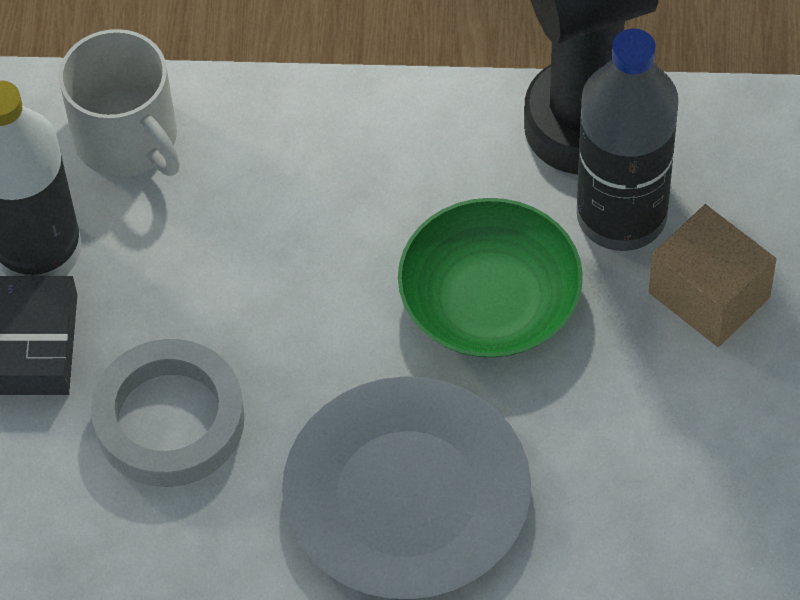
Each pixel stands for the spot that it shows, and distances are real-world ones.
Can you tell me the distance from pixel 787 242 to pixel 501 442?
0.28 metres

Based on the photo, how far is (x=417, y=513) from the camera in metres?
2.06

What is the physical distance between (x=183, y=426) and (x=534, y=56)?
44.96 inches

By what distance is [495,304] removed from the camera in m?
2.15

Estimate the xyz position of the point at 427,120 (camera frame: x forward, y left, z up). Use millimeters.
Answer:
(2240, -21, 140)

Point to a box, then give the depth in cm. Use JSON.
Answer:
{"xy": [711, 275], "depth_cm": 209.4}

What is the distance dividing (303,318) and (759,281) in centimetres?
34.0

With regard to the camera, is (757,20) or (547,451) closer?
(547,451)

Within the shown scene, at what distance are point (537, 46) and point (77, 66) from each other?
103.8cm

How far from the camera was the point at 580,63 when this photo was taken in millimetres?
2113

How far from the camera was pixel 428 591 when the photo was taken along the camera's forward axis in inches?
79.47

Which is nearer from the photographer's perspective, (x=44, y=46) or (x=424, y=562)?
(x=424, y=562)

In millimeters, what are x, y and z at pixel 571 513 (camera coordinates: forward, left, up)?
(2064, -123, -153)

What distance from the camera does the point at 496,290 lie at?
2.15 m

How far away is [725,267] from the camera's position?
6.879ft

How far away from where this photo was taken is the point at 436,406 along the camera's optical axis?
6.883 ft

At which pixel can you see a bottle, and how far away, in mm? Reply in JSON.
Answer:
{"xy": [626, 146], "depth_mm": 2052}

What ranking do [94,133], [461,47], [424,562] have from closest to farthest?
[424,562], [94,133], [461,47]

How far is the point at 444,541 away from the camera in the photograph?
6.730 ft
